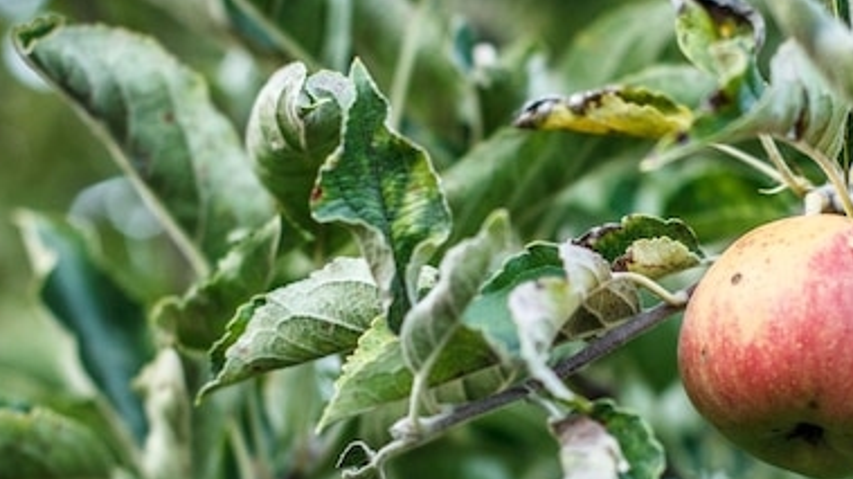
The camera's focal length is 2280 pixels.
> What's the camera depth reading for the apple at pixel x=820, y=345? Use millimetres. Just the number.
561
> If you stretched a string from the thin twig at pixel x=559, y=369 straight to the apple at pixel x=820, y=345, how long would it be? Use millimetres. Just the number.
66
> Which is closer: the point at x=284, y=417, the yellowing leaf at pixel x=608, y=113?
yellowing leaf at pixel x=608, y=113
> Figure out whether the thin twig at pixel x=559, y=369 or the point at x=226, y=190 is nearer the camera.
thin twig at pixel x=559, y=369
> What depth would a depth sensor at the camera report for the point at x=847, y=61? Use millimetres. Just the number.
525
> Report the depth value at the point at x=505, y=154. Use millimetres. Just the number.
718
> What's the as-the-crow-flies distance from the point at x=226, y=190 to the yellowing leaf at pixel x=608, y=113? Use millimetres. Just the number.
184
